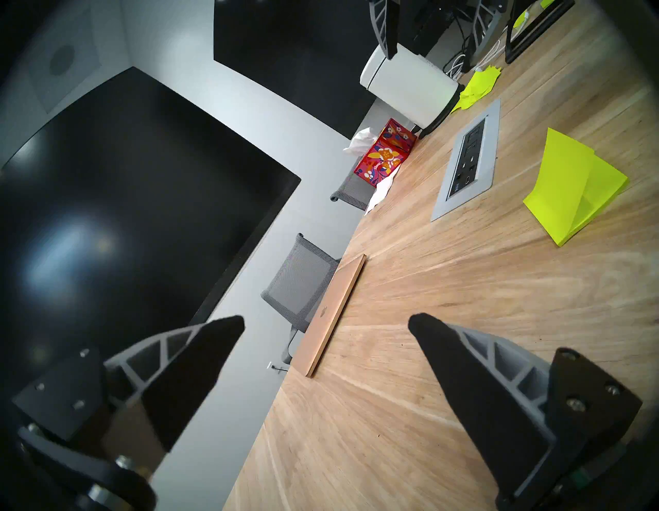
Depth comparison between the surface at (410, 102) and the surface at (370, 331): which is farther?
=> the surface at (410, 102)
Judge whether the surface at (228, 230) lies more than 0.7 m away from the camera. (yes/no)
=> no
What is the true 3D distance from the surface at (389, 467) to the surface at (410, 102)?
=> 0.817 m
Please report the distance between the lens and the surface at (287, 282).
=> 1.383 m
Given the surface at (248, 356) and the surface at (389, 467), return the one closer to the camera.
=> the surface at (389, 467)
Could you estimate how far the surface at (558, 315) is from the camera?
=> 0.143 m
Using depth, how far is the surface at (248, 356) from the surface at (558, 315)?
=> 2.461 m
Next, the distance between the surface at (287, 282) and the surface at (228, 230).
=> 1.082 m
